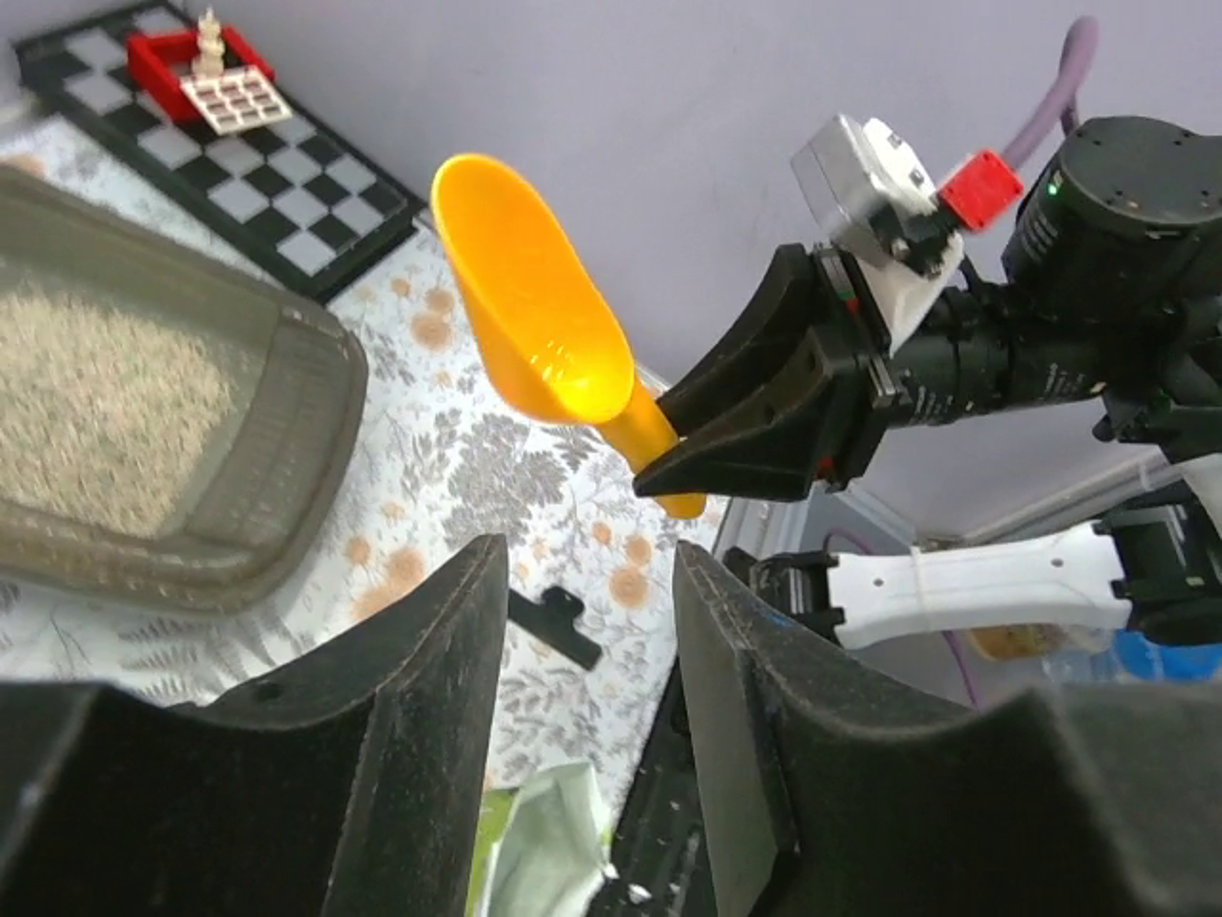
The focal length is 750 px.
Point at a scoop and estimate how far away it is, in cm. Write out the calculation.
Pixel: (548, 335)
Edge pixels: (454, 157), (593, 426)
Size in pixels = √((593 − 454)² + (426 − 157)²) = 303 px
Physical size ≈ 10.8 cm
Distance = focal length × physical size / size in pixels = 750 × 10.8 / 303 = 26.7 cm
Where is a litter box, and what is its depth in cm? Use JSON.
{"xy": [100, 287], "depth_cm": 57.2}
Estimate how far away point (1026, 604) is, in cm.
51.9
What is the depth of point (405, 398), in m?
0.666
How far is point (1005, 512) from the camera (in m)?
0.849
